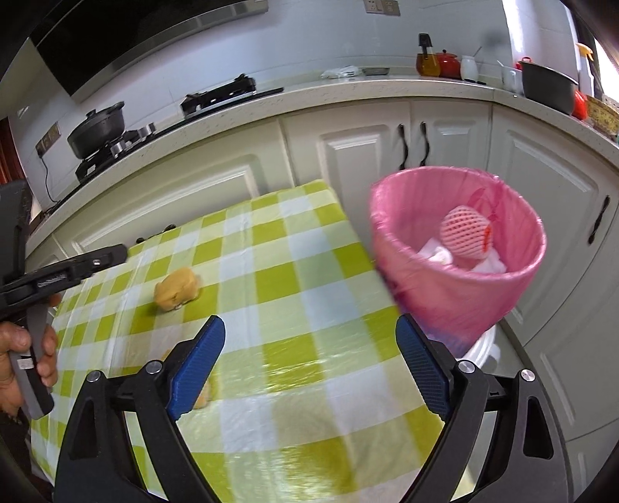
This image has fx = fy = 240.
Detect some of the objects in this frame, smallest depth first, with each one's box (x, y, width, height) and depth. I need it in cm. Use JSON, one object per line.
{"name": "pink trash can", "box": [370, 167, 177, 190], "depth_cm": 19.3}
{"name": "crumpled yellow object", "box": [154, 267, 45, 44], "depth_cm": 28.9}
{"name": "white crumpled tissue", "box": [419, 238, 34, 27], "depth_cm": 32.6}

